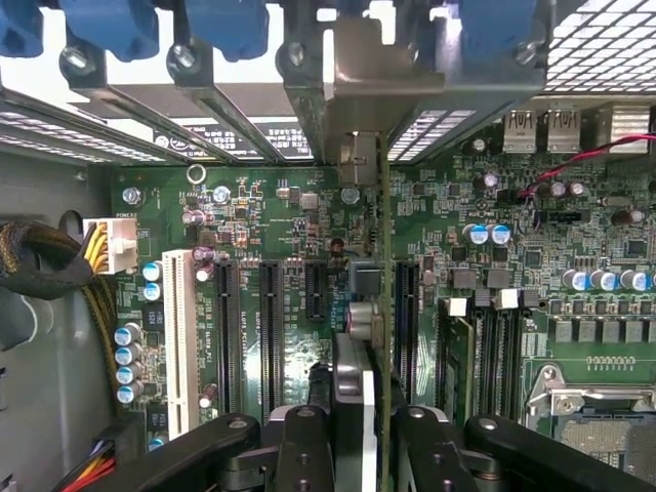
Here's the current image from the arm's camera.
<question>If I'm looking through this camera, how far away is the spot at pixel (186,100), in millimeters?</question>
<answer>87 mm.</answer>
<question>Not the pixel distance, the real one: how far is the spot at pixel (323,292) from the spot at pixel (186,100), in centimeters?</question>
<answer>11.1 cm.</answer>
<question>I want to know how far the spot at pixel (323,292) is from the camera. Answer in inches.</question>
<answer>7.1 in.</answer>
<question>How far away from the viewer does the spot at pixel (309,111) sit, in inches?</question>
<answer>3.7 in.</answer>
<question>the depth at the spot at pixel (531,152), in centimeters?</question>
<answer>16.3 cm.</answer>
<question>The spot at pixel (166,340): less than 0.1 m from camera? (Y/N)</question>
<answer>N.</answer>
